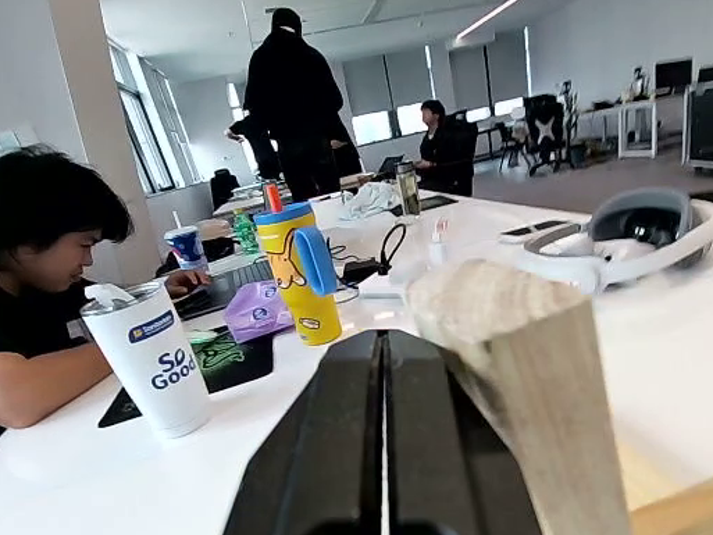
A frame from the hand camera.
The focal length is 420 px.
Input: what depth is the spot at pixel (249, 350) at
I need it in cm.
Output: Depth: 67.7 centimetres.
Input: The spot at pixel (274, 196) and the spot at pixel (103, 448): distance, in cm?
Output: About 37.3 centimetres apart.
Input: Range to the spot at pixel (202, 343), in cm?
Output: 74.3 centimetres or so.
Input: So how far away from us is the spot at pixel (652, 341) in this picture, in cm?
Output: Its depth is about 42.8 centimetres.
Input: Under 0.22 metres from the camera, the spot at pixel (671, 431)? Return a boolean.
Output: false
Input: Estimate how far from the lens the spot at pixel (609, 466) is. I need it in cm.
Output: Somewhere near 8.3 centimetres.
